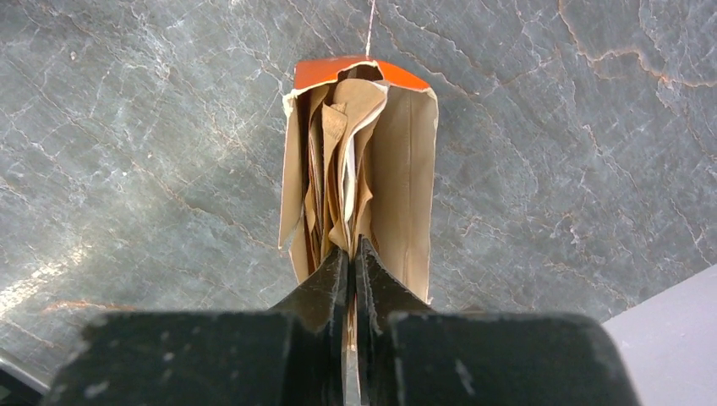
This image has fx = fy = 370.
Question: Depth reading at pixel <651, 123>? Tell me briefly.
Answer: Close to 0.302 m.

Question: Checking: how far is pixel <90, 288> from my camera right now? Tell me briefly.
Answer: Estimated at 0.297 m.

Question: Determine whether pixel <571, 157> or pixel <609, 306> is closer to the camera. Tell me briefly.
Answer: Looks like pixel <571, 157>.

